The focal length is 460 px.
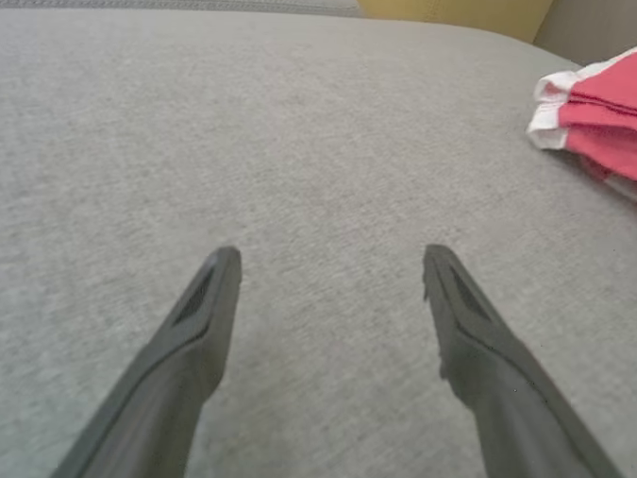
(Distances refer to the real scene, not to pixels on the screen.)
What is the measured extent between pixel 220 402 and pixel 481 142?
18.4 cm

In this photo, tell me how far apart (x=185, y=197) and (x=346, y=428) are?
81mm

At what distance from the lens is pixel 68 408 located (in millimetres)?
91

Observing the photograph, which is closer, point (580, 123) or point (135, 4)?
point (580, 123)

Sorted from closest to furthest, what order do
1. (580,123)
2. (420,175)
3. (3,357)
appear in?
1. (3,357)
2. (420,175)
3. (580,123)

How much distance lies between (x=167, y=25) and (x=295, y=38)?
0.078 metres

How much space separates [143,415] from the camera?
0.215 ft

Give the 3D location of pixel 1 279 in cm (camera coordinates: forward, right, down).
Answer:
(10.7, -7.3, 0.9)

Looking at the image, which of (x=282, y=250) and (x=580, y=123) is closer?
(x=282, y=250)

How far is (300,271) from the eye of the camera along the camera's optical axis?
13.2 cm

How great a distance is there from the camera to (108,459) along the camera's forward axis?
0.059 metres

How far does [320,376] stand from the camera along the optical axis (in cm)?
11.1

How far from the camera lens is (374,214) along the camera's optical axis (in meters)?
0.159

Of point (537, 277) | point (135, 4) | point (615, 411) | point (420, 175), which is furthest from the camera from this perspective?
point (135, 4)

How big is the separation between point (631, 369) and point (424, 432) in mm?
79

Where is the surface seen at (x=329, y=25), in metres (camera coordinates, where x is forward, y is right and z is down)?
(0.354, 0.009, -0.166)

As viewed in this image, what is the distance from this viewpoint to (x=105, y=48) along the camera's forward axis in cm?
21.3

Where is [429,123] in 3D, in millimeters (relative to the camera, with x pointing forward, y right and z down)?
(229, 56, -58)

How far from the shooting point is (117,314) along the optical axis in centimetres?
10.8

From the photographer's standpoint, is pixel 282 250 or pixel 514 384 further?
pixel 282 250

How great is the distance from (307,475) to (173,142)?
116mm

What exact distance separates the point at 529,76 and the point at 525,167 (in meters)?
0.186

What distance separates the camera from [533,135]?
0.236 meters
